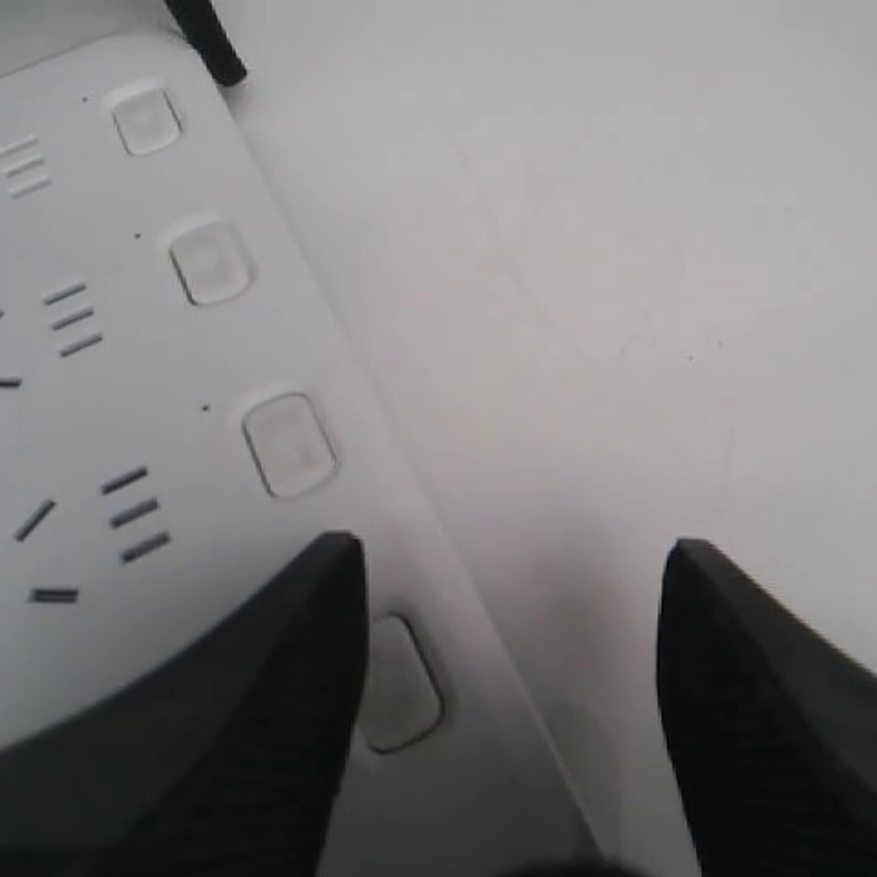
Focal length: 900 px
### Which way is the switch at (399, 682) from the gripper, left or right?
left

